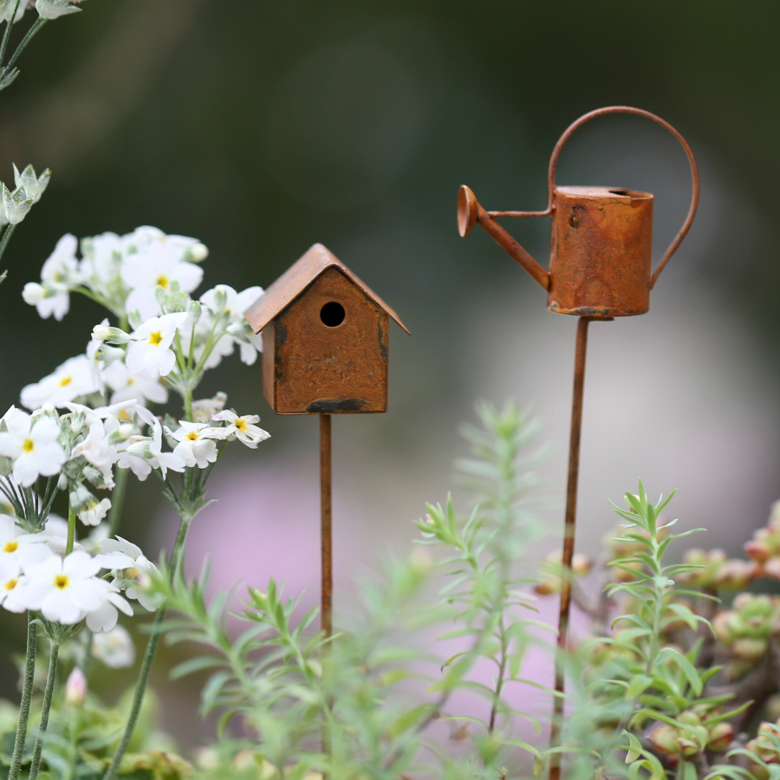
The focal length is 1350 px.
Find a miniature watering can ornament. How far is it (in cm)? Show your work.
Pixel: (589, 237)
Edge pixels: (461, 234), (686, 232)
Size in pixels = √((686 - 461)² + (234 - 232)²) = 225 px
Physical size ≈ 4.8 cm
Distance from the camera = focal length · physical size / size in pixels = 1350 · 4.8 / 225 = 28.8 cm
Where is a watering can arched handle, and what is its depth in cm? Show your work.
Pixel: (663, 125)
Edge pixels: (576, 120), (691, 222)
Size in pixels = √((691 - 576)² + (222 - 120)²) = 154 px
Physical size ≈ 3.3 cm
Distance from the camera = focal length · physical size / size in pixels = 1350 · 3.3 / 154 = 28.9 cm
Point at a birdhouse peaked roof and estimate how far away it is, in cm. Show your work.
Pixel: (301, 283)
Edge pixels: (245, 311), (360, 280)
Size in pixels = √((360 - 245)² + (311 - 280)²) = 119 px
Physical size ≈ 2.5 cm
Distance from the camera = focal length · physical size / size in pixels = 1350 · 2.5 / 119 = 28.4 cm
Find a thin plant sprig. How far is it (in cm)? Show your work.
Pixel: (492, 567)
Edge pixels: (492, 408), (492, 764)
Size in pixels = 764 - 408 = 356 px
Physical size ≈ 5.9 cm
Distance from the camera = focal length · physical size / size in pixels = 1350 · 5.9 / 356 = 22.4 cm
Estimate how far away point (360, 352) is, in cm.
28.4
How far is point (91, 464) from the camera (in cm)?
25.2
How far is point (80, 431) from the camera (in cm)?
25.3
